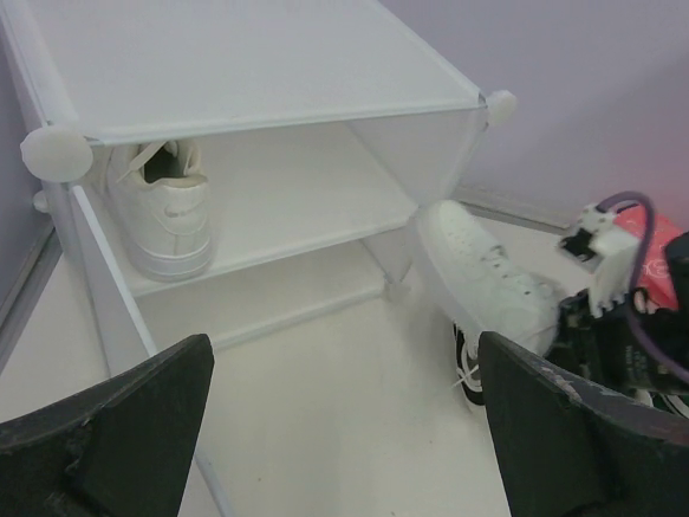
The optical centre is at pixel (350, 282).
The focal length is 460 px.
Describe the white sneaker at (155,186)'s position with the gripper's fingertips as the reference point: three values x, y, z in cm, camera axes x right, y down, z forward. -> (-15.3, -9.6, 21.7)
Suppose the fingertips of the gripper sit at the origin. Along the camera axes, x right, y down, z forward, where is the round white knob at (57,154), in cm? -> (-16.9, -9.4, 11.8)
